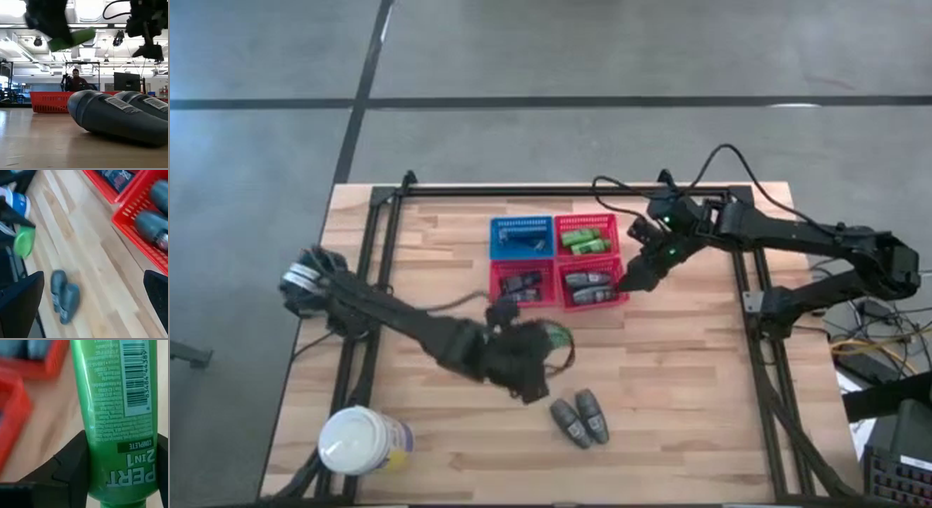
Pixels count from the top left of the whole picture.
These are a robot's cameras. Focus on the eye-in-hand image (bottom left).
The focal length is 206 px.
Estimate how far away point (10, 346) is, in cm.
24.7
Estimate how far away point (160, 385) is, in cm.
24.9
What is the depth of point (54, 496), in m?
0.048
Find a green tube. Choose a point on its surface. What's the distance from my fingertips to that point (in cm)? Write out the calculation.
Where the fingertips would meet: pixel (121, 440), depth ≈ 11.0 cm
Green tube: pixel (118, 409), depth ≈ 8.0 cm
Ahead = object depth − fingertip depth = 8.0 − 11.0 = -3.0 cm
Right of the fingertips ≈ -0.4 cm
Down from the fingertips ≈ -1.7 cm
Straight-line distance = √(ahead² + right² + down²) = √((-3.0)² + (-0.4)² + (-1.7)²) = 3.5 cm
